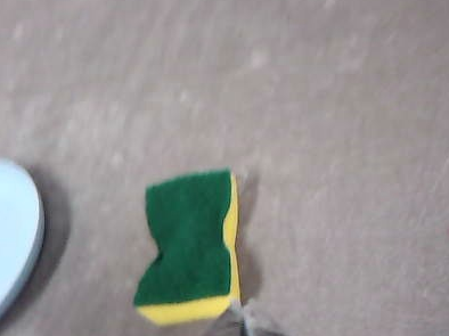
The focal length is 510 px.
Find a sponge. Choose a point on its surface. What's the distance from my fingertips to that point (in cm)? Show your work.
Where the fingertips would meet: at (243, 317), depth ≈ 13.4 cm
Sponge: at (190, 283), depth ≈ 32.2 cm
Forward = object depth − fingertip depth = 32.2 − 13.4 = 18.8 cm
Right of the fingertips ≈ -3.3 cm
Down from the fingertips ≈ 1.5 cm
Straight-line distance = √(forward² + right² + down²) = √(18.8² + (-3.3)² + 1.5²) = 19.1 cm
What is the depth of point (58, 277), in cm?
40.4
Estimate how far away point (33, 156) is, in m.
0.499
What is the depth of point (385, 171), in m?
0.352
